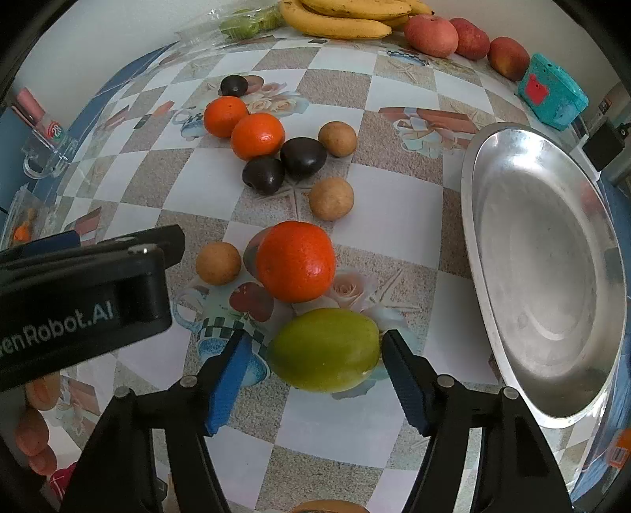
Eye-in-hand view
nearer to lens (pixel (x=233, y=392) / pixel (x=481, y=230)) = Pixel (x=233, y=392)
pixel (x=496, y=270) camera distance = 0.125 meters
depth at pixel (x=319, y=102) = 0.172 meters
